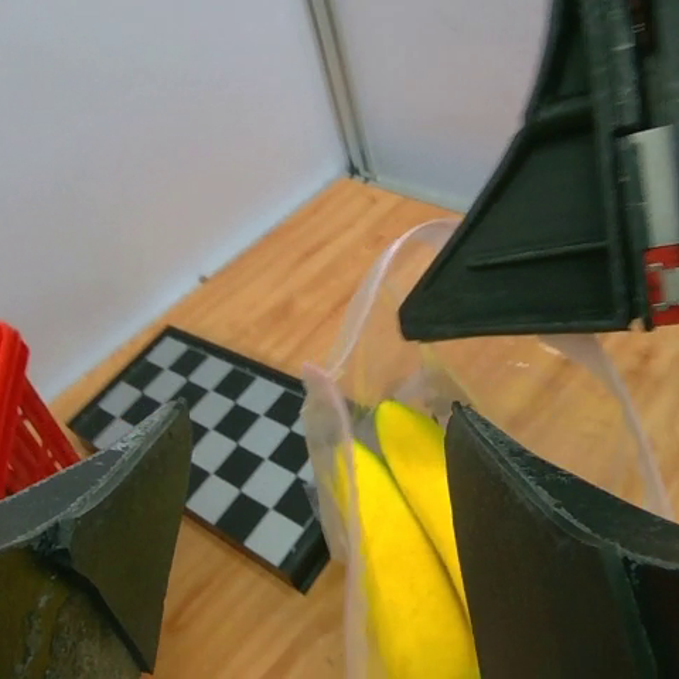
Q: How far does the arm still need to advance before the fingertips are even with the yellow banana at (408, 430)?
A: About 2.3 in.
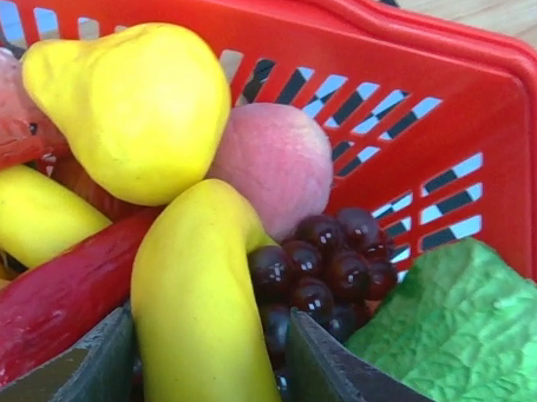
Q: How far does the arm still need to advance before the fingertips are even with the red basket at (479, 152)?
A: About 4.3 in.
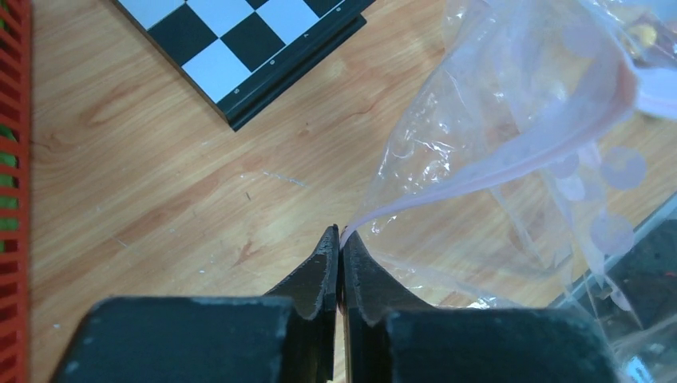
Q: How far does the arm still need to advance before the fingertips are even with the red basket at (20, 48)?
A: About 6.2 in.
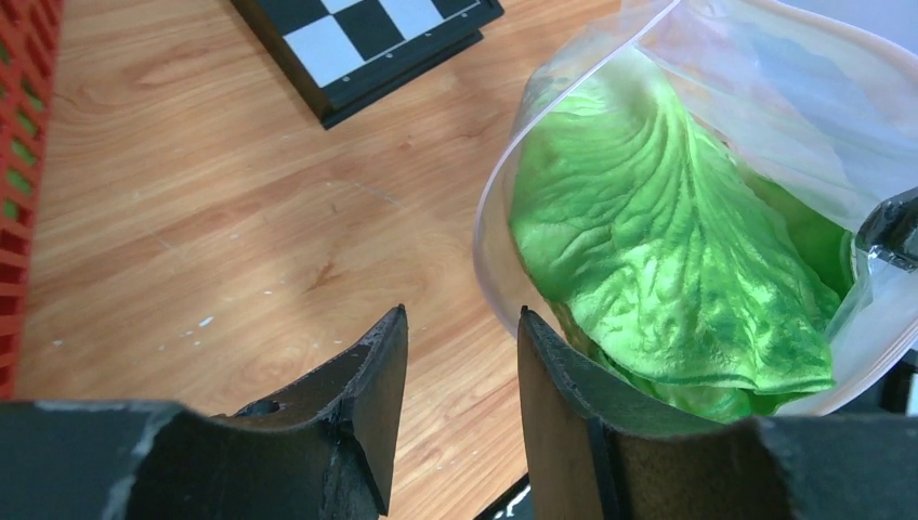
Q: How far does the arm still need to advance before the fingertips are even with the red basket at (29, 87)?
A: About 4.9 in.
